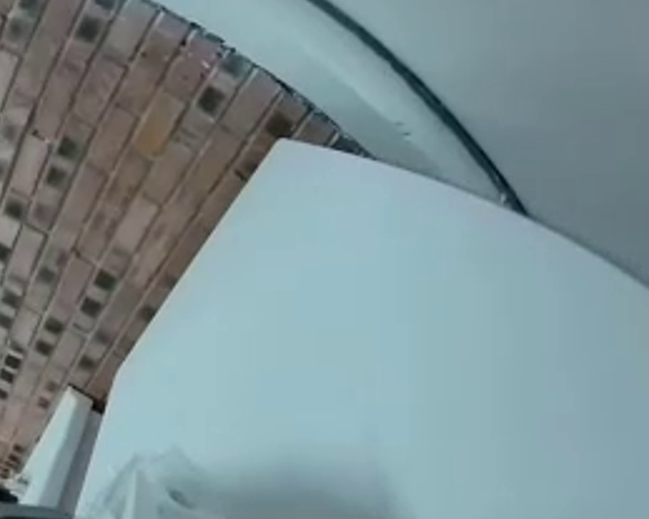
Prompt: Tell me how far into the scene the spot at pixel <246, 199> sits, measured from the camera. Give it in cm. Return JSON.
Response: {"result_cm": 65}

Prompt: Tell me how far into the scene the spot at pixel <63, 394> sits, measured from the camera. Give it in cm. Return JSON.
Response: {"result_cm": 78}

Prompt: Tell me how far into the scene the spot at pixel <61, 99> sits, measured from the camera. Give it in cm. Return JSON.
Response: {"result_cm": 60}

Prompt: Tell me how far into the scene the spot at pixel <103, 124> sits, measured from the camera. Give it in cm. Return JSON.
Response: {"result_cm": 64}

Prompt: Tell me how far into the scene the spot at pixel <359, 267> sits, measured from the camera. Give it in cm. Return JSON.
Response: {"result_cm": 28}

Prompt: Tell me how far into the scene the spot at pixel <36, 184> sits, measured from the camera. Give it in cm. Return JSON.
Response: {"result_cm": 62}

